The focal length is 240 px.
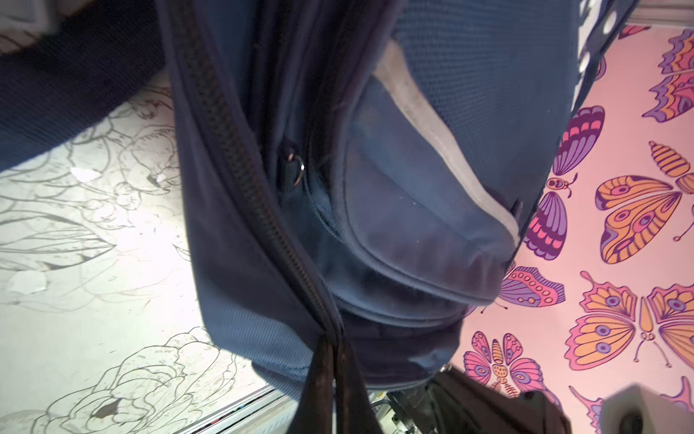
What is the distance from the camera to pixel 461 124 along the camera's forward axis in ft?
0.316

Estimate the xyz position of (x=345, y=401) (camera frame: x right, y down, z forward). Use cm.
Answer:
(0.3, 4.6, 6.3)

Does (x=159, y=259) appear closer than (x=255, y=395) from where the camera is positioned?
Yes

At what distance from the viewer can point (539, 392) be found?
18.7 cm

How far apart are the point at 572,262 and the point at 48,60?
2.595 feet

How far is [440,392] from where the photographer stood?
17.5 centimetres

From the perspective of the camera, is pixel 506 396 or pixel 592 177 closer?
pixel 506 396

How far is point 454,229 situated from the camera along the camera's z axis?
0.126 meters

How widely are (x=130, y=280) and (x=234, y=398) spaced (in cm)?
20.2

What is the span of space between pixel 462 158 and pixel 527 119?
7.2 centimetres

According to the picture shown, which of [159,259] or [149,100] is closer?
[149,100]

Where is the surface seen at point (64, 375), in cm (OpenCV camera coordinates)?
(-14.8, 8.5, 13.4)

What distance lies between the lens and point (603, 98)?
52.7 centimetres

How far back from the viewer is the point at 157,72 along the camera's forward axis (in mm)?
94

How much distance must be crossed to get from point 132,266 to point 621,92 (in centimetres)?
84.7

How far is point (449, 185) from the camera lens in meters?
0.102

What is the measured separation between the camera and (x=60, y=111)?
8.1cm
